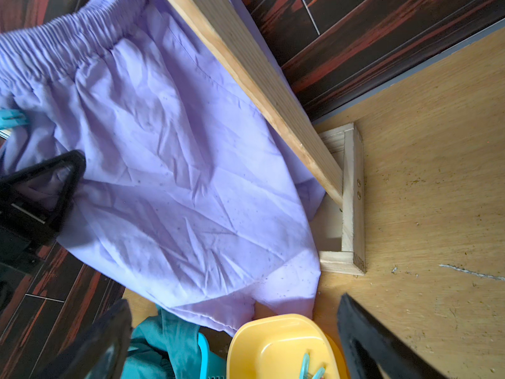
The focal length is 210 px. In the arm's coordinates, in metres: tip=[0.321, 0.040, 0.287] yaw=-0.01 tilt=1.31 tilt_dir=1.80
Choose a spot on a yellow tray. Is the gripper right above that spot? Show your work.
Yellow tray: at (270, 344)
Going straight down, the gripper lands at: (387, 367)
Error right in the image: about -0.151 m
Error up in the image: about 0.034 m
Image right, in the arm's axes = (cos(yaw), sin(yaw)) = (cos(-0.01), sin(-0.01)) = (1.000, -0.010)
Image up, in the arm's axes = (-sin(yaw), cos(yaw)) = (0.010, 1.000)
Move = error right * image right + error up * image up = -0.151 * (1.000, -0.010) + 0.034 * (0.010, 1.000) = (-0.151, 0.036) m
Target = tip + move = (0.321, 0.040) + (-0.151, 0.036) = (0.170, 0.076) m
Distance to move = sqrt((-0.151)^2 + 0.036^2) = 0.155 m
Lined up (within 0.02 m)? 0.155 >= 0.02, so no
